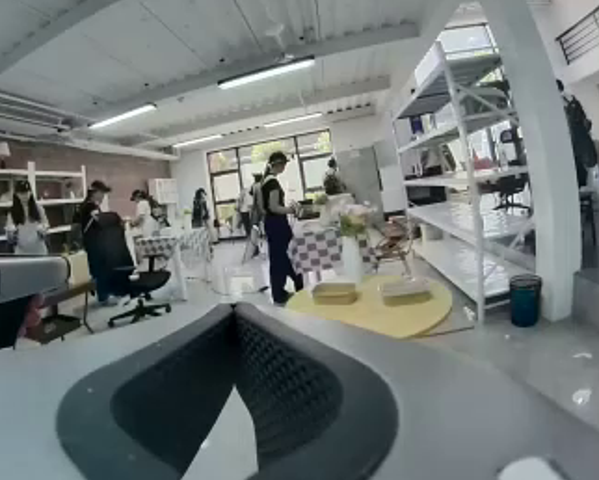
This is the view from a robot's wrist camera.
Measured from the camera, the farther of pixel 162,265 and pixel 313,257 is pixel 162,265.
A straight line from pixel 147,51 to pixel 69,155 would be 2.95m long.
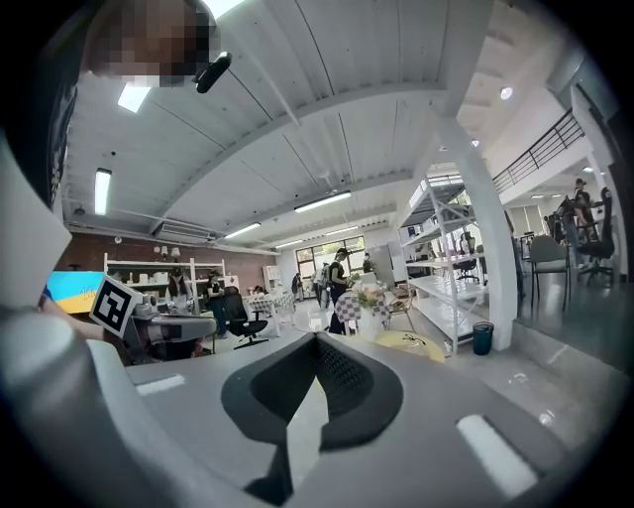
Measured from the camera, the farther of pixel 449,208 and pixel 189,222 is pixel 189,222.
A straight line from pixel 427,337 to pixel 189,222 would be 5.31m long.
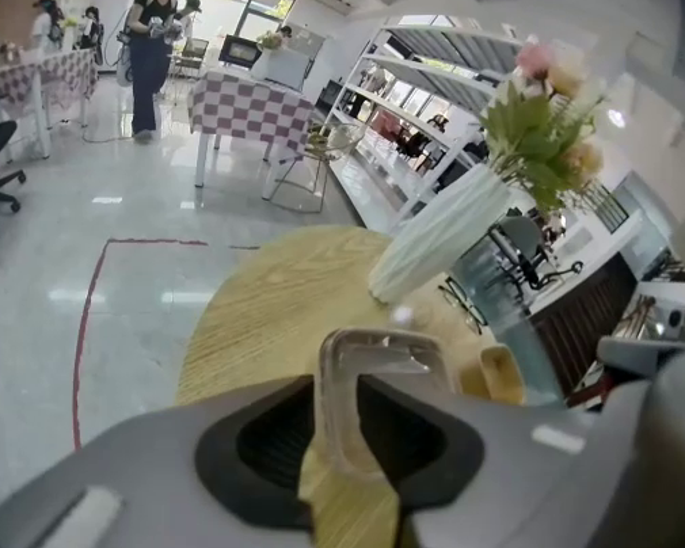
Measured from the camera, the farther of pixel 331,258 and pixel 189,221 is pixel 189,221.
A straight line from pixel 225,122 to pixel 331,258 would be 1.27m long.
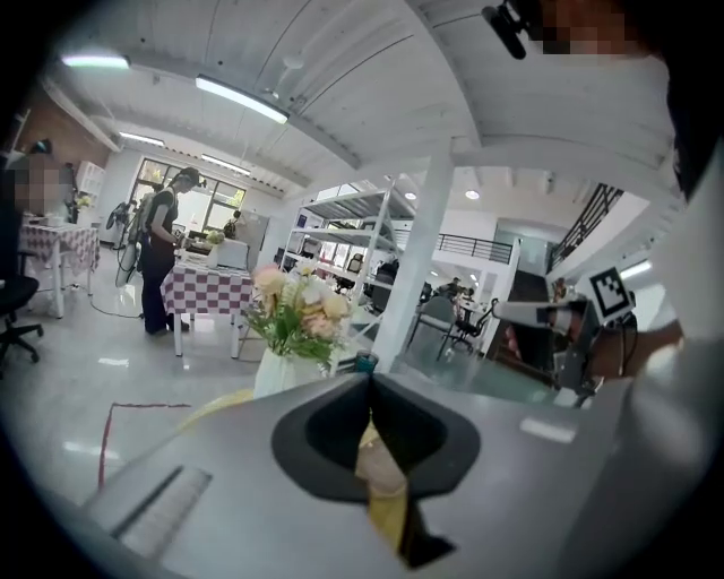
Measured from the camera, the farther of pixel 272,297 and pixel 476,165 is pixel 476,165.
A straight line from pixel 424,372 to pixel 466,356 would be 1.32m long.
